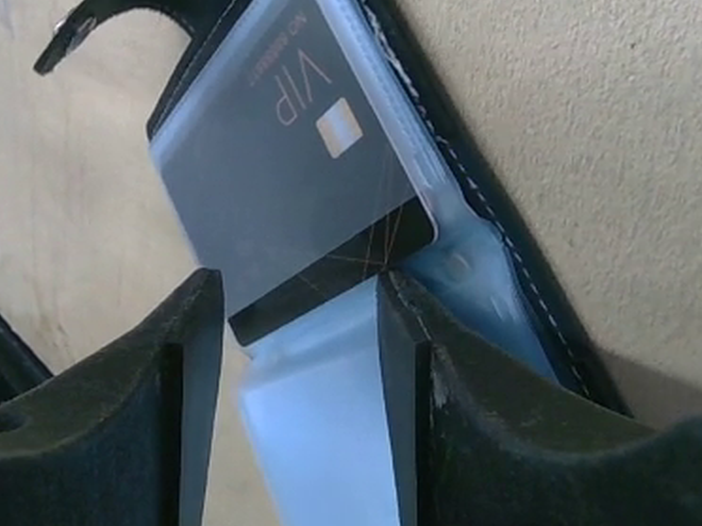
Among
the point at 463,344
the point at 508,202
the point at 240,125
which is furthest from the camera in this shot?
the point at 240,125

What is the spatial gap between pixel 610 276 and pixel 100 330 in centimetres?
23.1

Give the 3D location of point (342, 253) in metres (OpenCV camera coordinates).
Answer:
(-0.002, -0.002, 0.152)

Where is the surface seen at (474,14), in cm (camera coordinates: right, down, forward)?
(2.1, -4.2, 12.2)

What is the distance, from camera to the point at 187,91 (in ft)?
0.583

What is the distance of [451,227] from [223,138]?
0.068 m

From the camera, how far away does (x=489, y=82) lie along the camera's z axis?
12.4cm

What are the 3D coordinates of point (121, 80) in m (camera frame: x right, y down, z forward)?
(-0.071, -0.057, 0.222)

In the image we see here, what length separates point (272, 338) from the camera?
18.3 centimetres

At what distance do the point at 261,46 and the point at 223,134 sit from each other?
0.092 ft

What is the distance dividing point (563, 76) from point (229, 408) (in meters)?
0.156

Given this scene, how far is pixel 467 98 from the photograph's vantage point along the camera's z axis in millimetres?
129

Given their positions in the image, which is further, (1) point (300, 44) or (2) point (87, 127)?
(2) point (87, 127)

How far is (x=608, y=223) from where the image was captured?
0.117 meters

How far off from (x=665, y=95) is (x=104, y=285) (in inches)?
8.95

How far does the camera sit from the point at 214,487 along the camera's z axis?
0.260m

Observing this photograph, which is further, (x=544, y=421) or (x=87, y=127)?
(x=87, y=127)

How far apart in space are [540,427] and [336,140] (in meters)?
0.081

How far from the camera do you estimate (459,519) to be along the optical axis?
7.7 cm

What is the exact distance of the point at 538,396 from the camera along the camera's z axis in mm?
86

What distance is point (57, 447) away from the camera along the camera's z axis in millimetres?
59

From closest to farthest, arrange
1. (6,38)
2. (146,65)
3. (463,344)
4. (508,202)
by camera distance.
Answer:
(463,344) < (508,202) < (146,65) < (6,38)

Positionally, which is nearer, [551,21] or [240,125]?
[551,21]
